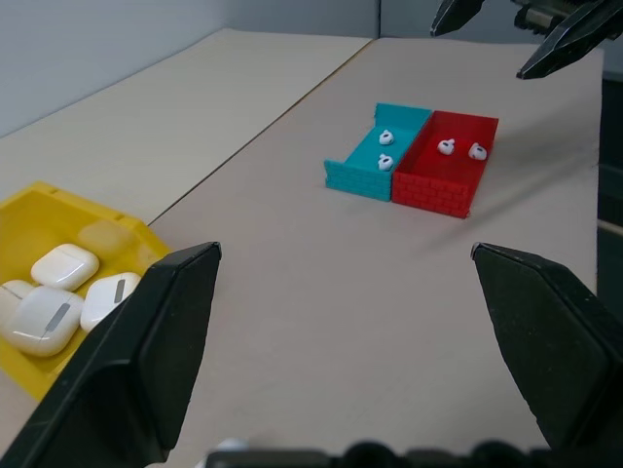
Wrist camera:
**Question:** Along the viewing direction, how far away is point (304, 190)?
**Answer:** 386mm

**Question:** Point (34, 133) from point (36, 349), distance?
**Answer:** 446mm

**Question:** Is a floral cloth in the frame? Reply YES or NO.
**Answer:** NO

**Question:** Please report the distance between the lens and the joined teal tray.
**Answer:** 421mm

